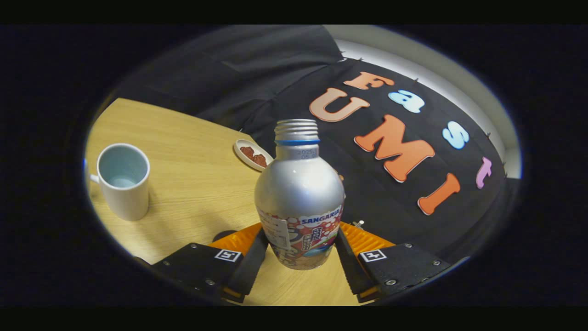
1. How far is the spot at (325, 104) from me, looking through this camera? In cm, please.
87.7
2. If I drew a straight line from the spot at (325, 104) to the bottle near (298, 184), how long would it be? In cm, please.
95.4
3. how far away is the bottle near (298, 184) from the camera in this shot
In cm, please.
8.8
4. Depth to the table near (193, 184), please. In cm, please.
26.6
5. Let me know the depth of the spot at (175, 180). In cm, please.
22.9
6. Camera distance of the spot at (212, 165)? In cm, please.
36.5
